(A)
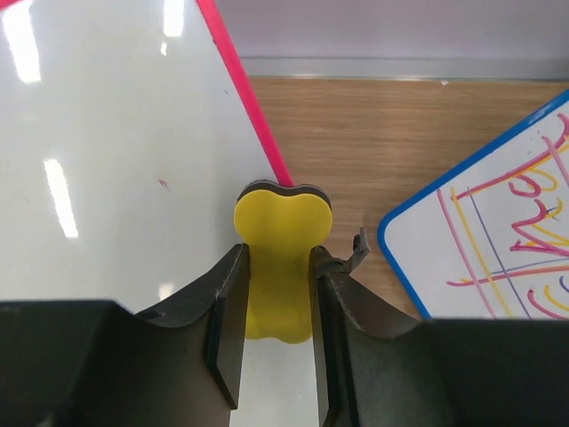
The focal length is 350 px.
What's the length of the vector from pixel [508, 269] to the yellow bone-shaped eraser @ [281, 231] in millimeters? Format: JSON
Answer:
{"result_mm": 160}
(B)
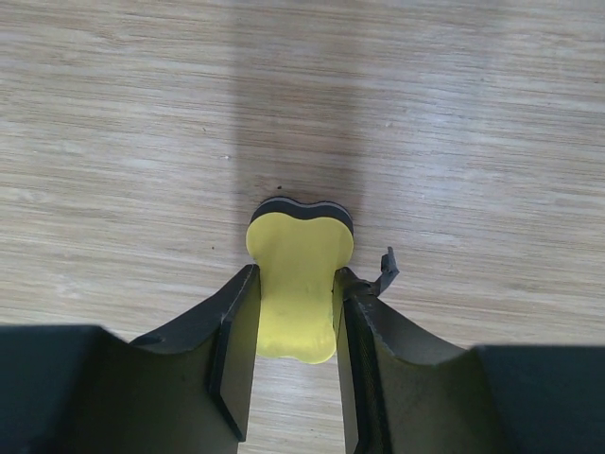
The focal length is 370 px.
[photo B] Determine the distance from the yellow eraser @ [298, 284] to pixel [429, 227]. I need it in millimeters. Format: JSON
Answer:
{"result_mm": 57}
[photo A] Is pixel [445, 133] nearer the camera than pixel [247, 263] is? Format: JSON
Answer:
{"result": false}
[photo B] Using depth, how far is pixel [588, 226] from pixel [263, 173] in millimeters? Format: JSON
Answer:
{"result_mm": 127}
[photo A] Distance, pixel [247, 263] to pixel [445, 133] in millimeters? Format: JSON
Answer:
{"result_mm": 252}
